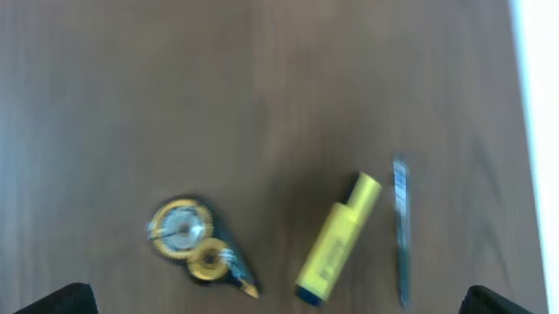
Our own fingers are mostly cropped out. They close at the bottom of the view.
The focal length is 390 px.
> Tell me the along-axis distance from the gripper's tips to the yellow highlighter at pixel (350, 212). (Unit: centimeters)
20.4 centimeters
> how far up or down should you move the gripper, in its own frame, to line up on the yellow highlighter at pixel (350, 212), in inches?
down 4.0 inches
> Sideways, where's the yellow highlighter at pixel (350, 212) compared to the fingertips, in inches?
right 2.5 inches
